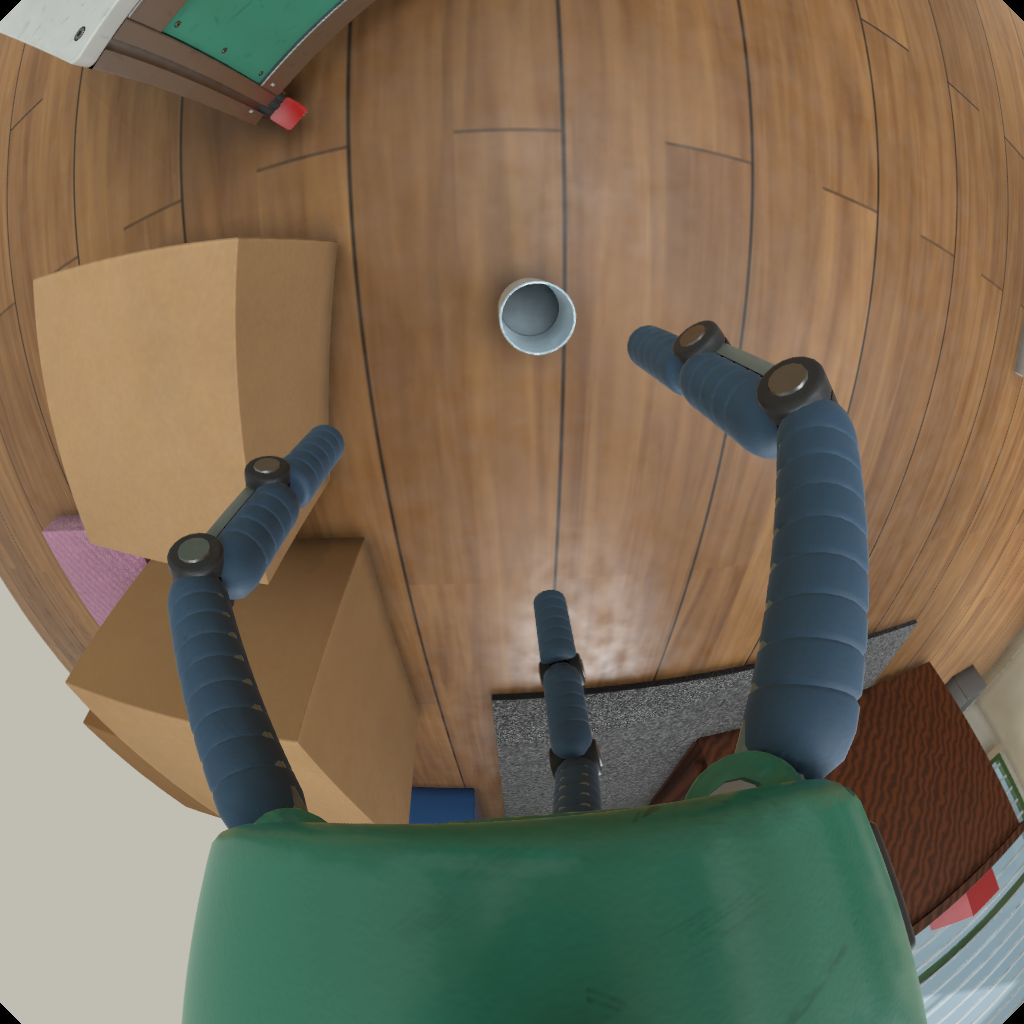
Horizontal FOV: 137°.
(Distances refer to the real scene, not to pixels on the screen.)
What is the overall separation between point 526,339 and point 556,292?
0.207 feet

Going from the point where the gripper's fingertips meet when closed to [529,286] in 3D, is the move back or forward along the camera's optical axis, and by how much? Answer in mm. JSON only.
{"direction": "forward", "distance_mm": 271}

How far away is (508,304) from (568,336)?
0.371 feet

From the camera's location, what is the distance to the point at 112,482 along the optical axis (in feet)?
0.996

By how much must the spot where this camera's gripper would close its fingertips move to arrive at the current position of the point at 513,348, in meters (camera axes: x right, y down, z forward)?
(0.004, -0.178, 0.314)

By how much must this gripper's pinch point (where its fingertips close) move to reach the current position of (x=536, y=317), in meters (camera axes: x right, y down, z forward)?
(0.030, -0.210, 0.292)

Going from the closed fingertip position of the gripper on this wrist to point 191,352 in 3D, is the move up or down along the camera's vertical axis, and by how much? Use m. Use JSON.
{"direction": "up", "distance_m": 0.109}

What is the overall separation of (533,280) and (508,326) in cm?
10.2

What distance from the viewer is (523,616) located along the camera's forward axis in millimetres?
725

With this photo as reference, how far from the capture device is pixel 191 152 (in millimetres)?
290

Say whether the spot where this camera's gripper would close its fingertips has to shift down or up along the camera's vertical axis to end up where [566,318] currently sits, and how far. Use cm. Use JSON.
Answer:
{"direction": "up", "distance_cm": 18.4}

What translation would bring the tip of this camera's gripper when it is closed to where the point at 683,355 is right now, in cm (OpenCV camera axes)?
(4.6, -2.6, -6.7)

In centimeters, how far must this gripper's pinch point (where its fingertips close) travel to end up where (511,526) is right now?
45.5

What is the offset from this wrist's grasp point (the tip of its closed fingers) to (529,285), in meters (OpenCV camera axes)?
(0.022, -0.241, 0.271)

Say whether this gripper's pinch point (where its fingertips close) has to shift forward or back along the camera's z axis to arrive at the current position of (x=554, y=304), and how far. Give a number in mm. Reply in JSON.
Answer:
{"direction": "forward", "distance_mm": 284}

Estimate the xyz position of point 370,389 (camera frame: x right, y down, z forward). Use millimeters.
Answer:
(-176, -153, 498)

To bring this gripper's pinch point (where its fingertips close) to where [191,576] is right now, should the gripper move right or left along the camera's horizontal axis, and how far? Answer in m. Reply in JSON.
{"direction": "left", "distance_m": 0.069}

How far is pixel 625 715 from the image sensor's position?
906 millimetres

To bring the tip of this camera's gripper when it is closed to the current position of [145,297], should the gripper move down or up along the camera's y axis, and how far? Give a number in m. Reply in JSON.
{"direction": "up", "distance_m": 0.155}

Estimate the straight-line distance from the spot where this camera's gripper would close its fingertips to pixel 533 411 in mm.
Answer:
377
